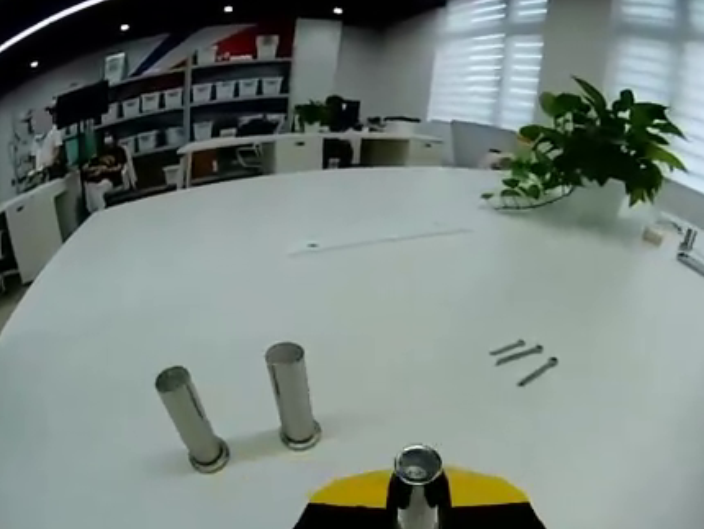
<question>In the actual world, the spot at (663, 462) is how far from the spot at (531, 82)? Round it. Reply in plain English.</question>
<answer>The distance separating the spot at (663, 462) and the spot at (531, 82) is roughly 322 cm.</answer>
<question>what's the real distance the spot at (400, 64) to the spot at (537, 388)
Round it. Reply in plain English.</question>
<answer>The estimated distance from the spot at (537, 388) to the spot at (400, 64) is 506 cm.</answer>
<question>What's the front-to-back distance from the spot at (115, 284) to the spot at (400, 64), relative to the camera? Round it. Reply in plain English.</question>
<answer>The offset in depth of the spot at (400, 64) relative to the spot at (115, 284) is 394 cm.</answer>
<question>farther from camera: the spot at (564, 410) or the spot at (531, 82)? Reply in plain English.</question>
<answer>Looking at the spot at (564, 410) and the spot at (531, 82), the one further back is the spot at (531, 82).</answer>
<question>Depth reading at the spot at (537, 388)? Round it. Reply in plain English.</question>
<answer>The spot at (537, 388) is at a depth of 22 cm.</answer>
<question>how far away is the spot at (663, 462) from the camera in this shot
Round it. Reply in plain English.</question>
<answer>The camera is separated from the spot at (663, 462) by 14 cm.</answer>
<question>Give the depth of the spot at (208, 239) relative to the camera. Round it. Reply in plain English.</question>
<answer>Seen from the camera, the spot at (208, 239) lies at a depth of 50 cm.</answer>
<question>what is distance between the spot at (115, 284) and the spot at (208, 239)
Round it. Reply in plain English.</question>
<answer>Going straight from the spot at (115, 284) to the spot at (208, 239) covers 16 cm.</answer>
